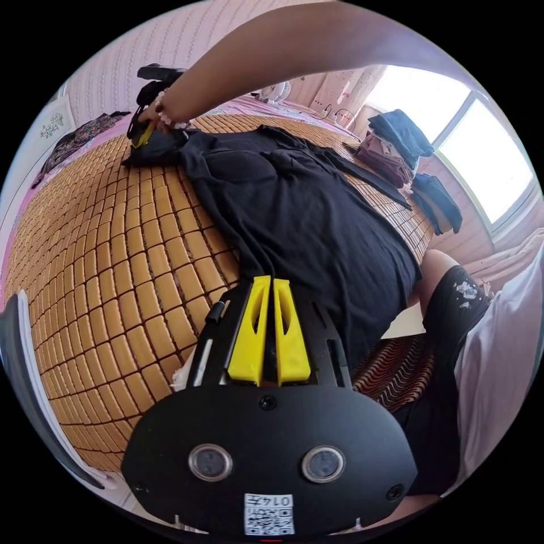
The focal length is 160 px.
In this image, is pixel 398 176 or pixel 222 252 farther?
pixel 398 176

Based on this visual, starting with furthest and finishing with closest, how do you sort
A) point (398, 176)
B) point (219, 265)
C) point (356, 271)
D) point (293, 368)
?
point (398, 176) → point (356, 271) → point (219, 265) → point (293, 368)

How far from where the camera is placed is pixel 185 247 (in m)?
0.159

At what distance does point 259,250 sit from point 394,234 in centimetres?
29.8

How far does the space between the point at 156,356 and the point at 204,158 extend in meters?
0.300

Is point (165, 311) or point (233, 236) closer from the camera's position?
point (165, 311)

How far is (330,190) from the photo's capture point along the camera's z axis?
0.881ft

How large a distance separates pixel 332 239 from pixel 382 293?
4.52 inches

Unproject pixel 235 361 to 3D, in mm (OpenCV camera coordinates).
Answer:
(-17, 37, 64)

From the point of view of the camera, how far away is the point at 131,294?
12.3 cm

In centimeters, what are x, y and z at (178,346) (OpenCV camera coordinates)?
(-8.7, 6.2, 12.1)

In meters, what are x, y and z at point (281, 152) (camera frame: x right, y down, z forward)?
(0.017, -0.270, 0.279)

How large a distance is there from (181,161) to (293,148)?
0.298 meters

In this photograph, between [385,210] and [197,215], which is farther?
[385,210]

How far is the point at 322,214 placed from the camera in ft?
0.760

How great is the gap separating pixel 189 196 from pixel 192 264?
4.31 inches

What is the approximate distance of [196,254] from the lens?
160 mm

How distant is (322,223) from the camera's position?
0.224 m

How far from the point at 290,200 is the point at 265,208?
4.7cm

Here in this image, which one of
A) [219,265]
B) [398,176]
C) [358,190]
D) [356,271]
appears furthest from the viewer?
[398,176]

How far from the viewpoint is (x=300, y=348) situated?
0.231 feet

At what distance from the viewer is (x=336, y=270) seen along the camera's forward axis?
198mm

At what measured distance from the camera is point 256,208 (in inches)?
8.10
